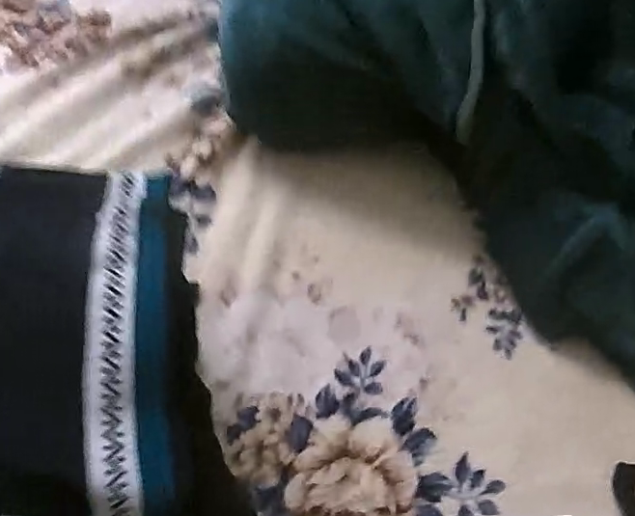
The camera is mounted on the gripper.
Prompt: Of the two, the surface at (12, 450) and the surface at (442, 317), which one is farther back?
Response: surface at (442, 317)

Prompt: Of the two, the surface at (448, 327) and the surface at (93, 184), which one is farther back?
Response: surface at (448, 327)

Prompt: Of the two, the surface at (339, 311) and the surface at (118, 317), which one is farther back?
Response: surface at (339, 311)

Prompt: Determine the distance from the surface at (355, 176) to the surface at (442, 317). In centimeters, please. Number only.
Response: 14.4

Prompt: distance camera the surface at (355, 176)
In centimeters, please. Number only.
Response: 49.2

